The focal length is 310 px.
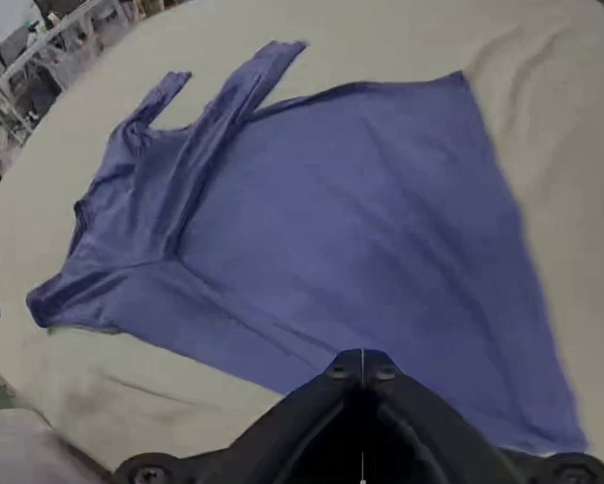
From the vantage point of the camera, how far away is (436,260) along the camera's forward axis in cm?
23.5

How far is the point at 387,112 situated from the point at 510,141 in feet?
0.500

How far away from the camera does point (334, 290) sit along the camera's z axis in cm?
24.9

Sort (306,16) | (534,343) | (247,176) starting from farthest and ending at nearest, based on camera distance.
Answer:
1. (306,16)
2. (247,176)
3. (534,343)

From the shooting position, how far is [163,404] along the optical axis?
24.3 cm

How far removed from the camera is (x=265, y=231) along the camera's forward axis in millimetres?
299

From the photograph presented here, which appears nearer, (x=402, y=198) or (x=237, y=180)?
(x=402, y=198)

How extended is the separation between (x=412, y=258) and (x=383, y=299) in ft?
0.140

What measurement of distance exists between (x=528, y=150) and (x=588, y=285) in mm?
162

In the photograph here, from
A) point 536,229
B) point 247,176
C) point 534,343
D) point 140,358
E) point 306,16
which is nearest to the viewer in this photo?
point 534,343

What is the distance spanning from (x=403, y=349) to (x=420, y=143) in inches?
8.51

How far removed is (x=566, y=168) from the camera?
23.6cm

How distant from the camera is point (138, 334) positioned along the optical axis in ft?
0.919

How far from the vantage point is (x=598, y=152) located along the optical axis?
0.230 metres

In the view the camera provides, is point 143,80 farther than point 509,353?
Yes

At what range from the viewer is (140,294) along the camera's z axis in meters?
0.301

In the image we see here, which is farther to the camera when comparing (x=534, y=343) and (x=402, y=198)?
(x=402, y=198)

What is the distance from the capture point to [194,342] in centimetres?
26.2

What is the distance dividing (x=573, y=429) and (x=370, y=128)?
36.1 centimetres

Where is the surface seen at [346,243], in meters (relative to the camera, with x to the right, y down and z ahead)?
(0.039, 0.001, 0.267)

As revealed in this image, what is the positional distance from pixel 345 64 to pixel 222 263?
13.69 inches

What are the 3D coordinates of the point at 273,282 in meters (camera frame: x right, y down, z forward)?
(-0.026, 0.036, 0.269)

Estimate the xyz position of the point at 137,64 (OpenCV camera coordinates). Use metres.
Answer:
(-0.497, -0.483, 0.711)
